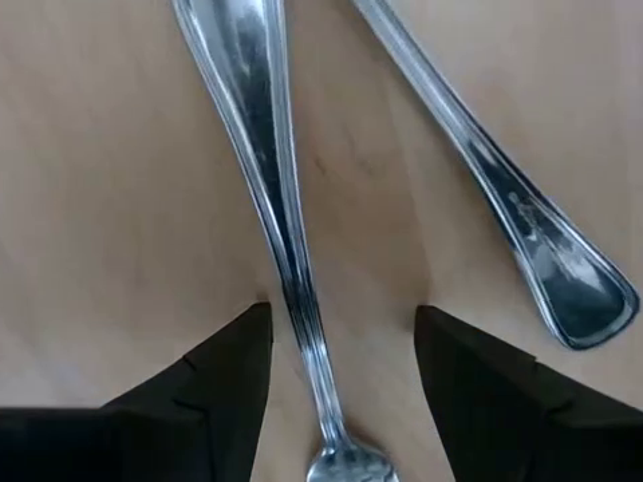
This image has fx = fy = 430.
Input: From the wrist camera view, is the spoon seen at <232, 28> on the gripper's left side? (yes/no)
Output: Yes.
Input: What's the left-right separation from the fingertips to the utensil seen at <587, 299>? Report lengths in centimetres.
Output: Right by 6.0 cm.
